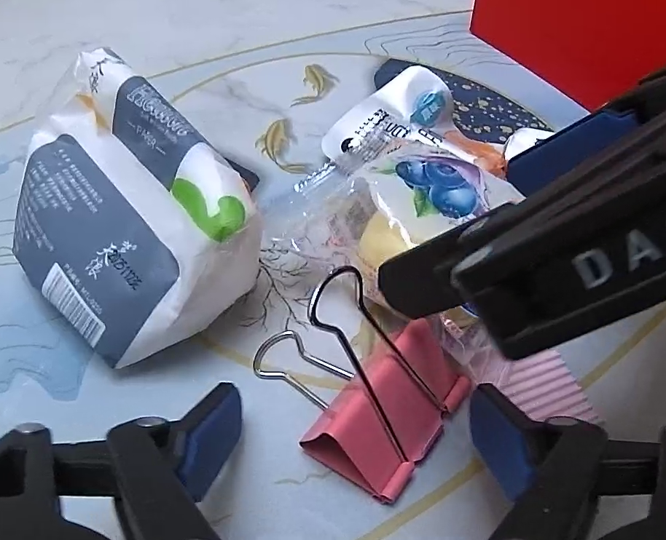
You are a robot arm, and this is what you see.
Under 0.3 meters from the camera, point (x=414, y=306)? Return a boolean.
=> true
Depth reading at point (x=121, y=273)? Round it. Tell me briefly.
=> Close to 0.17 meters.
How far back from the lens is point (x=594, y=198)? Round it. Answer in a sentence.
=> It's about 0.08 meters away.
